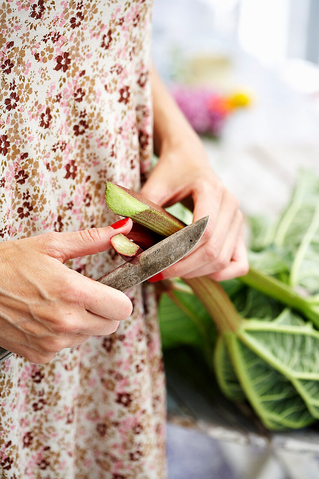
<question>Distance of the cut rhubarb piece at pixel x=140, y=210 from the lens? (in centimeters) Round it.</question>
<answer>45 centimetres.</answer>
<question>how much deeper in the frame is the surface at x=162, y=190 than the surface at x=66, y=300
(in centimeters) Round it.</question>
<answer>14 centimetres.</answer>
<question>Find the depth of the surface at x=14, y=166. (in centimeters) Round it.</question>
<answer>48 centimetres.</answer>
<question>So how far away from us is the rusty knife blade at pixel x=156, y=257 in this picture? (in centimeters) Round it.</question>
<answer>45 centimetres.</answer>
<question>I need to know: is the surface at x=24, y=52 over 100 centimetres from the camera? Write 1 for yes and 0 for no.</question>
<answer>0</answer>
